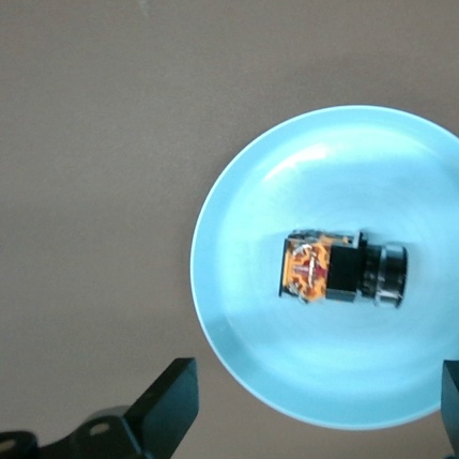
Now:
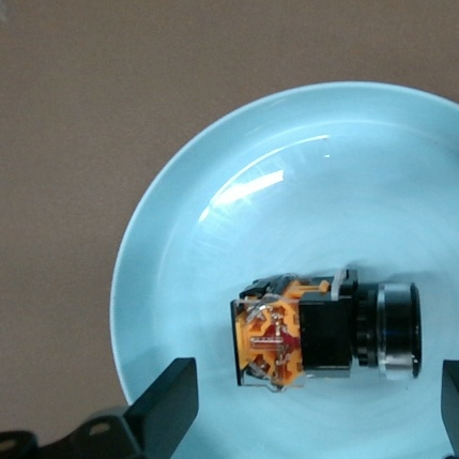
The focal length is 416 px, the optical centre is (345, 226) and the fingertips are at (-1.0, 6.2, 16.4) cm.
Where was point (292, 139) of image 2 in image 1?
[336, 137]
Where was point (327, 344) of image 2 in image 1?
[345, 277]
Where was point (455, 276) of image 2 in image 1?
[431, 248]
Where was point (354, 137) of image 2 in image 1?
[380, 143]
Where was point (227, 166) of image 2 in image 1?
[287, 148]
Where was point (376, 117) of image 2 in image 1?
[397, 132]
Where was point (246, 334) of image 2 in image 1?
[291, 262]
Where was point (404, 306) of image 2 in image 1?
[398, 260]
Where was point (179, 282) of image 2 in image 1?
[240, 224]
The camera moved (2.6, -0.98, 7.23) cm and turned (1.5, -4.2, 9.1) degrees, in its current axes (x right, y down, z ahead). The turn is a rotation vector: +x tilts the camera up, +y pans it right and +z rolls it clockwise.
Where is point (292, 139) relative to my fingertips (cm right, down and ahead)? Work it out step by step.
Same point in image 1: (336, 137)
Lens distortion: small
Corrected for the turn = (336, 137) rotated by (-1.5, 4.2, -9.1) degrees = (353, 148)
Shift in x = 353 - 292 = 61 px
Pixels from centre = 353 - 345 = 8 px
Depth = (focal length · move right - pixels from centre · move ahead) / shift = (416 · 2.6 - 8 · 7.23) / 61 = (1081.6 - 57.84) / 61 = 1023.76 / 61 = 16.8 cm
Right of the camera = (x - centre x) · depth / focal length = (292 - 345) · 16.8 / 416 = -2.1 cm
Down from the camera = (y - centre y) · depth / focal length = (139 - 226) · 16.8 / 416 = -3.5 cm
From the fingertips = (right, down, depth) - fingertips = (-2.1, -3.5, 16.8) - (-1.0, 6.2, 16.4) = (-1.1, -9.7, 0.4) cm
Between the fingers? no
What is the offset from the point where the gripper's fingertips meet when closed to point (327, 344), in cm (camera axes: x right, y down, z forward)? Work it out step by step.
Same point in image 1: (345, 277)
Lens distortion: small
Corrected for the turn = (345, 277) rotated by (-1.5, 4.2, -9.1) degrees = (384, 285)
Shift in y = 285 - 344 = -59 px
Pixels from centre = 285 - 226 = 59 px
Depth = (focal length · move down - pixels from centre · move ahead) / shift = (416 · (-0.98) - 59 · 7.23) / (-59) = (-407.68 - 426.57) / (-59) = -834.25 / (-59) = 14.1 cm
Right of the camera = (x - centre x) · depth / focal length = (327 - 345) · 14.1 / 416 = -0.6 cm
Down from the camera = (y - centre y) · depth / focal length = (344 - 226) · 14.1 / 416 = 4.0 cm
From the fingertips = (right, down, depth) - fingertips = (-0.6, 4.0, 14.1) - (-1.0, 6.2, 16.4) = (0.4, -2.2, -2.3) cm
Between the fingers? no
